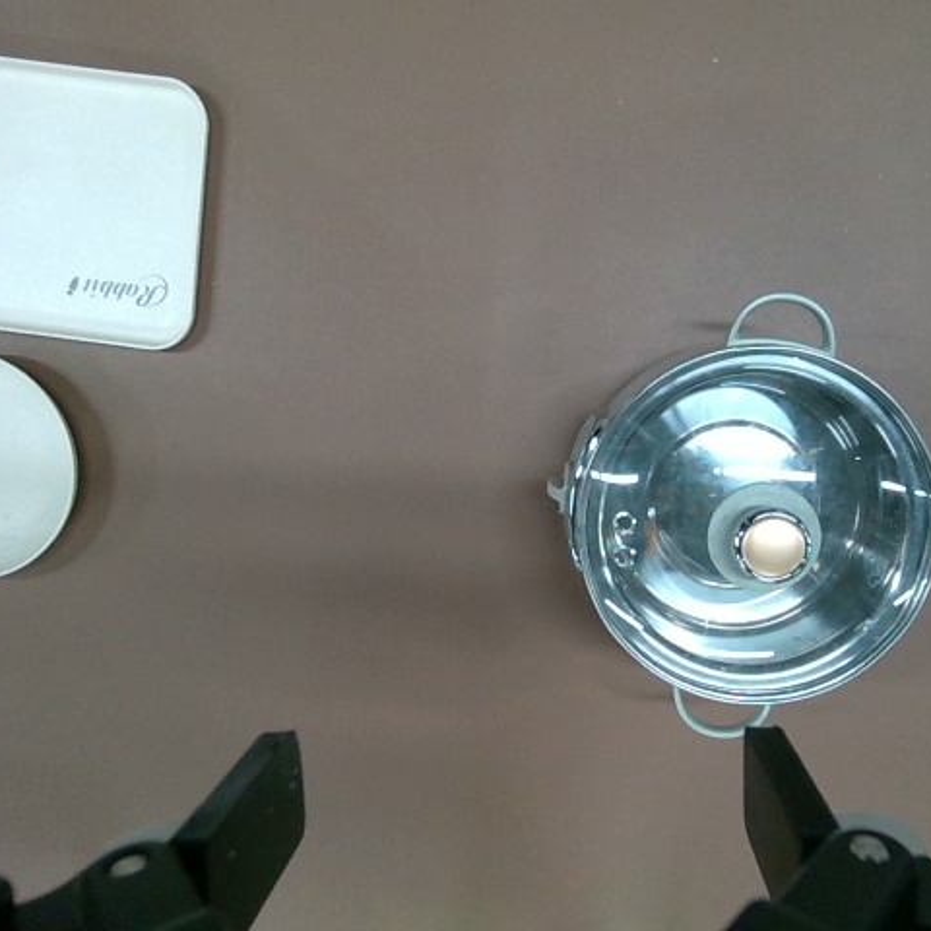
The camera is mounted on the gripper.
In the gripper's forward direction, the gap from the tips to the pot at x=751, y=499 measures 29 cm.
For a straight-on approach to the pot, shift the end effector 12 cm right and 1 cm up.
